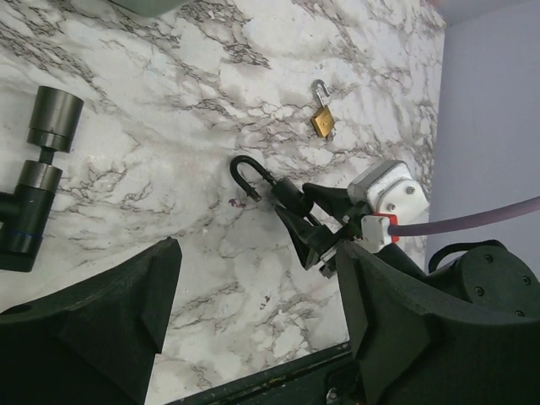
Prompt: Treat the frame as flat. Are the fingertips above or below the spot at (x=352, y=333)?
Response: Above.

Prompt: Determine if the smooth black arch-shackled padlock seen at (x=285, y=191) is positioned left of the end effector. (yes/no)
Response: No.

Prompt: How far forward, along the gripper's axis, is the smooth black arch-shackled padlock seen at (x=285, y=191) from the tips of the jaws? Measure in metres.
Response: About 0.165 m.

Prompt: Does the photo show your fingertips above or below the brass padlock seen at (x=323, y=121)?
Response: Below.

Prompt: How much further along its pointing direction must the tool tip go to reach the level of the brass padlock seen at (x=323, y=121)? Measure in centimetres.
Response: About 30.4 cm.

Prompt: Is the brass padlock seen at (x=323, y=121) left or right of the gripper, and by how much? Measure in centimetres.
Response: Right 7.8 cm.

